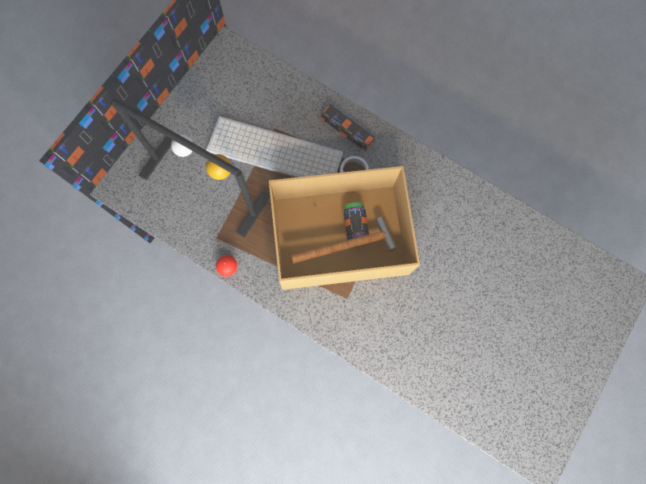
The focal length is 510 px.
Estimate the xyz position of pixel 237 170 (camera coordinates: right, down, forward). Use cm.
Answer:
(-21.4, -17.8, 127.9)

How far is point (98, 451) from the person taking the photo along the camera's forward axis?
209.3 centimetres

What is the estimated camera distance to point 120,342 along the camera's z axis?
219.6 centimetres

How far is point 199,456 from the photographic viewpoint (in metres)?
2.10

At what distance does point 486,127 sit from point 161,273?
5.473 feet

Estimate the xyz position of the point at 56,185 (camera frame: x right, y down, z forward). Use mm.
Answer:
(-1220, -261, 2352)

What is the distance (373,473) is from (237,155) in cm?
139.1

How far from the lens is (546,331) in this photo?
1587 mm

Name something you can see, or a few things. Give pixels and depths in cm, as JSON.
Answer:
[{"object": "box", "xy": [347, 127], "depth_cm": 169.2}, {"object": "jar", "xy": [355, 220], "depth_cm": 157.9}, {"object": "keyboard", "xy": [272, 150], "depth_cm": 168.7}, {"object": "hammer", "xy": [350, 244], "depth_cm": 153.2}]

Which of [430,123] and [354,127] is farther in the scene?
[430,123]

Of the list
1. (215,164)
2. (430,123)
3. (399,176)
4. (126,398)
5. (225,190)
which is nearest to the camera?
(215,164)

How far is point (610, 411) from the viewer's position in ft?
7.14

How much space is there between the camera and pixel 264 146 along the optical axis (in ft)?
5.54

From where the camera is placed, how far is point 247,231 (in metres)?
1.63

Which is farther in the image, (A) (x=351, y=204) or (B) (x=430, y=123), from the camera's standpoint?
(B) (x=430, y=123)

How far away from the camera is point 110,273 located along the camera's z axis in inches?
89.12

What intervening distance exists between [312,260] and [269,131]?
45.9cm

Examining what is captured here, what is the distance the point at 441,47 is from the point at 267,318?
1.58 meters
